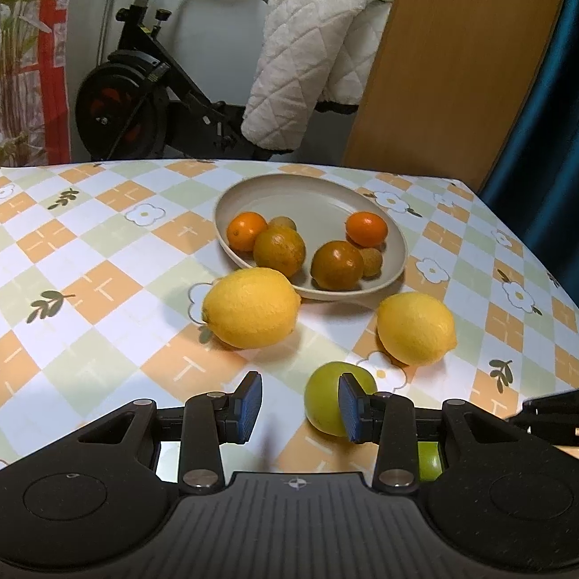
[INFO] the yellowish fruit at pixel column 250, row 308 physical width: 6 cm
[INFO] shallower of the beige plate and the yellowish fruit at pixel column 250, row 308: the yellowish fruit
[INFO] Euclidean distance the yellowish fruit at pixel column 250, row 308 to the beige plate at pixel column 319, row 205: 22 cm
